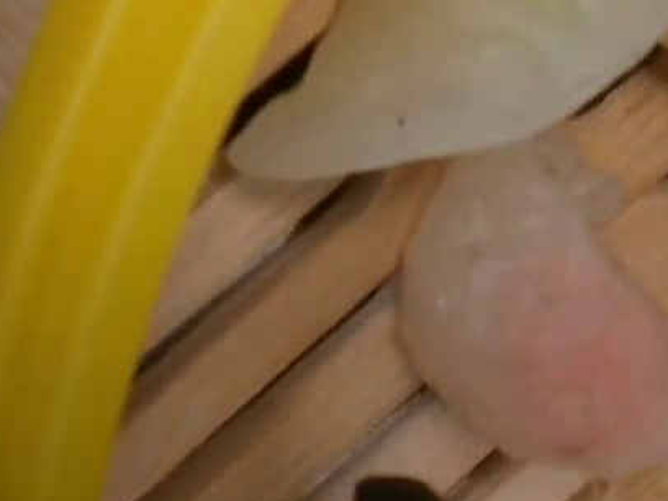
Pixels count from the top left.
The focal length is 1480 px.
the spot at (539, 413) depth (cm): 16.5
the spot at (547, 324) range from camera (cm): 16.0
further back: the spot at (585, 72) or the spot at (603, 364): spot at (603, 364)
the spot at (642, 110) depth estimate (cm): 17.1
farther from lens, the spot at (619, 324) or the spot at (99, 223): spot at (619, 324)
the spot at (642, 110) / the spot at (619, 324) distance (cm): 2.5
